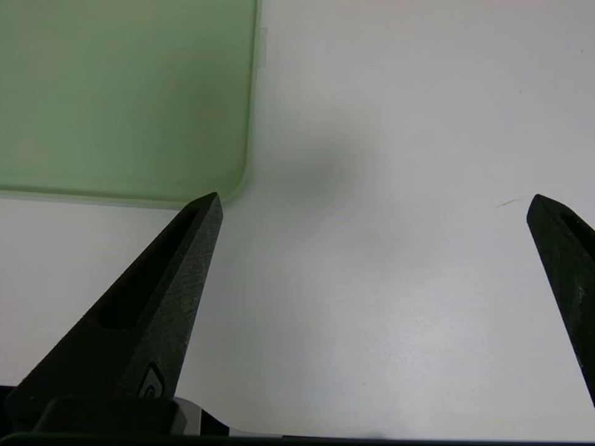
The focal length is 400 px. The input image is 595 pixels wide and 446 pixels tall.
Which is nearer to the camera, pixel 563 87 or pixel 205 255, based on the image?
pixel 205 255

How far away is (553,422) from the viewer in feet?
0.929

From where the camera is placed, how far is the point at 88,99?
0.319 metres

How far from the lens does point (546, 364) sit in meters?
0.285

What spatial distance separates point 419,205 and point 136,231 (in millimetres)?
213

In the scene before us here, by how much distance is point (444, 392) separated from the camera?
0.291 m

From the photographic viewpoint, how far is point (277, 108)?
308mm

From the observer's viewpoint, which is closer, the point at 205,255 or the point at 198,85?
the point at 205,255

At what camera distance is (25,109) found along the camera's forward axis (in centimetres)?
32.2

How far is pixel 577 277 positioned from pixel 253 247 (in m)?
0.241

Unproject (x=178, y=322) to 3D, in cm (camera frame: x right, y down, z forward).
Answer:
(-2.5, 2.2, 9.0)

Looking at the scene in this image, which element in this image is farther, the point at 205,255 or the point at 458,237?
the point at 458,237

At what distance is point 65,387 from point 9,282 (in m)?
0.312

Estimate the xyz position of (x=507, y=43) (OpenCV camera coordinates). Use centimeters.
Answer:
(16.2, -13.9, 29.5)

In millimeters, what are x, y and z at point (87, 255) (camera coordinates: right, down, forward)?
(-155, 24, 316)

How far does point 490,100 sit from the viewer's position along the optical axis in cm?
29.5

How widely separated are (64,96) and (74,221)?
0.095 metres

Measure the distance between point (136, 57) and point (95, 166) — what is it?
0.290 ft

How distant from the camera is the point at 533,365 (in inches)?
11.26

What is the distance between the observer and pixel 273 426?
30.1cm

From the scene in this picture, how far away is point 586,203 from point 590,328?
0.863 feet
